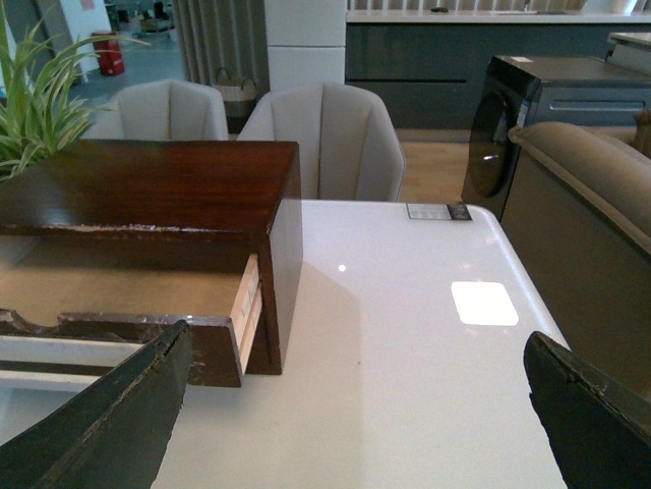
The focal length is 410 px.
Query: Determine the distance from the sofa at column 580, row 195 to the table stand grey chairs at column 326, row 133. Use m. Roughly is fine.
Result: 0.84 meters
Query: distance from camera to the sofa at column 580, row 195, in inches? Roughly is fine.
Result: 51 inches
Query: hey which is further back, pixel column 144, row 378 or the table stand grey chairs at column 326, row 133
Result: the table stand grey chairs at column 326, row 133
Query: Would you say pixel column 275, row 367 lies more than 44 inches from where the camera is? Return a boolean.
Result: false
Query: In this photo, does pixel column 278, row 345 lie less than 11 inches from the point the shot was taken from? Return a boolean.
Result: false
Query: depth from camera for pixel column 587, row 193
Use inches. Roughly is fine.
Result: 48 inches
